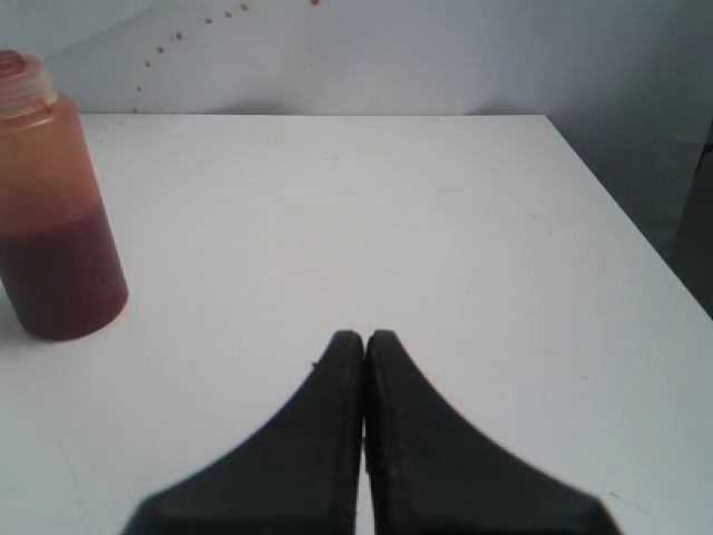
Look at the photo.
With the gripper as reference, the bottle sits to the left.
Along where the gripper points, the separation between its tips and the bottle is 21.9 cm.
